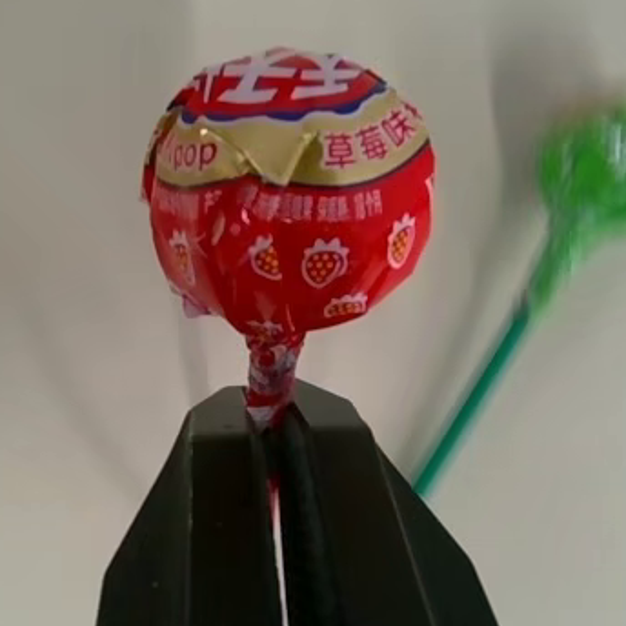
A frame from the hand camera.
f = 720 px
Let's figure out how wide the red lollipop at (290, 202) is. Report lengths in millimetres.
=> roughly 34 millimetres
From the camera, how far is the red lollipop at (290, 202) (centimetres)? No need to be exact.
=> roughly 7 centimetres
